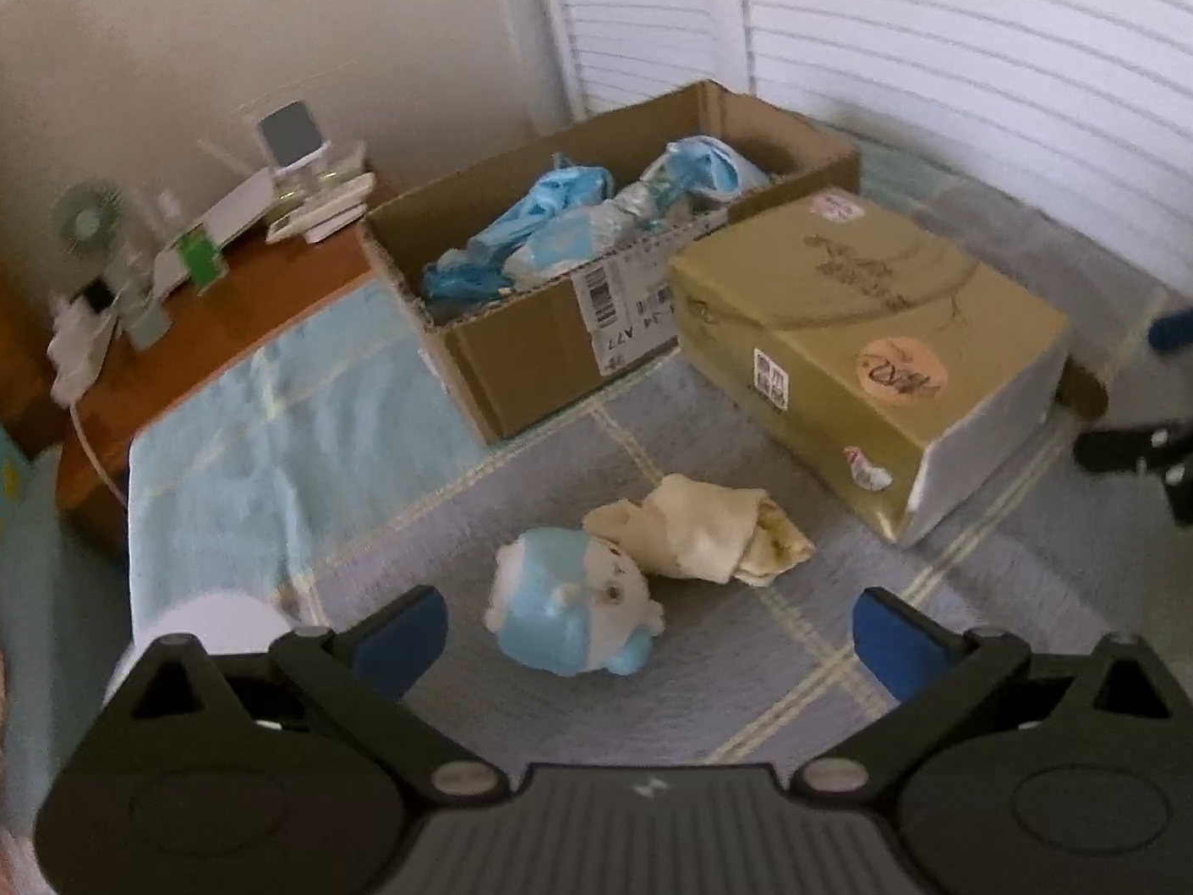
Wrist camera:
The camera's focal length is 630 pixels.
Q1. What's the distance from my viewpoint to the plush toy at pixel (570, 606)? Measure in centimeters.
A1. around 17.6 cm

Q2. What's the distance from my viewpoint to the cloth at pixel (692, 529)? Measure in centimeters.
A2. around 19.6 cm

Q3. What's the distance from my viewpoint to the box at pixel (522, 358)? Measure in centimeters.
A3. around 24.6 cm

